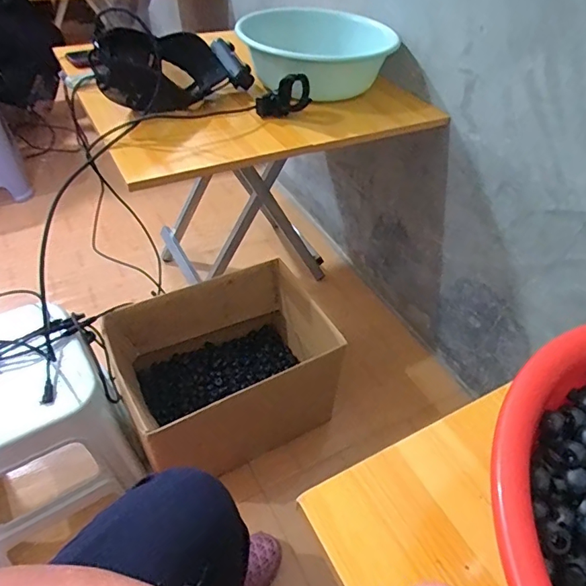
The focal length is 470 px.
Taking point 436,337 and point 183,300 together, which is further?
point 436,337

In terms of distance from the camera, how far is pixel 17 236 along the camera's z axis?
1394 mm

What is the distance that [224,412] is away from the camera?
73.7 cm

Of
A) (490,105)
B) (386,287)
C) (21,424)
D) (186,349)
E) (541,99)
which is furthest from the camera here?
(386,287)

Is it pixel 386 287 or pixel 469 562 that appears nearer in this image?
pixel 469 562

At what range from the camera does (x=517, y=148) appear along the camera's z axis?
79.7cm

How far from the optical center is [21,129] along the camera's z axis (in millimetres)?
2041

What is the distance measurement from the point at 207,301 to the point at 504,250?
1.896 ft

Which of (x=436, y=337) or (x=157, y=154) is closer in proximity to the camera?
(x=157, y=154)

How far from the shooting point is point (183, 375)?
3.085 feet

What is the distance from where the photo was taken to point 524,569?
22.4cm

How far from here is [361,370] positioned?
3.501ft

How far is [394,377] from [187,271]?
1.970 feet

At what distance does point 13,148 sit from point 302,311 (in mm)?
1386

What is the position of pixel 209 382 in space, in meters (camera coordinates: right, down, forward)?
(-0.169, 0.181, 0.943)

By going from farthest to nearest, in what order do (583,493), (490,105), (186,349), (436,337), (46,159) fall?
(46,159) > (436,337) > (186,349) > (490,105) > (583,493)

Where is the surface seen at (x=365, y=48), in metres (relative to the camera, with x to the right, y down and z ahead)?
(0.143, -0.483, 0.922)

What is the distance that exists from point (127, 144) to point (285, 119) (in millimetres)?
283

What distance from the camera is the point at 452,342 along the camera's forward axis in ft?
3.427

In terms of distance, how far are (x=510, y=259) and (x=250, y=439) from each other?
0.584 meters

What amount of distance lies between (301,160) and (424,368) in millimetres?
753

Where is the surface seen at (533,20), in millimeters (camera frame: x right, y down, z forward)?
(371, -419, 718)

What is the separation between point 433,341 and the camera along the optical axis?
1.113m
